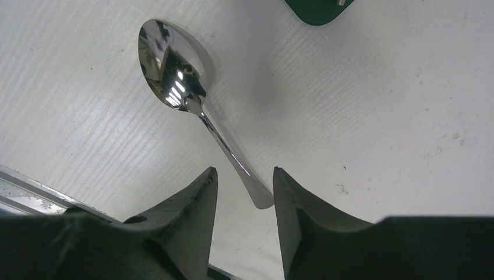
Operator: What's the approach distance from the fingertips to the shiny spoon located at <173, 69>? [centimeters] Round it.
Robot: 5
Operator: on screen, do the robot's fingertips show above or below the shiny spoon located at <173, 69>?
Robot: Below.
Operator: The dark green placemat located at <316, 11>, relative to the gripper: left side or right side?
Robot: right
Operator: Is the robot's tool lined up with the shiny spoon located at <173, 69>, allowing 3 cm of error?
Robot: No.
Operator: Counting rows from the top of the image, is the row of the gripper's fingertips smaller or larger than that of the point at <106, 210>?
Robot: Smaller.
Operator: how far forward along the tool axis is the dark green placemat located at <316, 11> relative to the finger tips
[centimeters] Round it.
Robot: 6
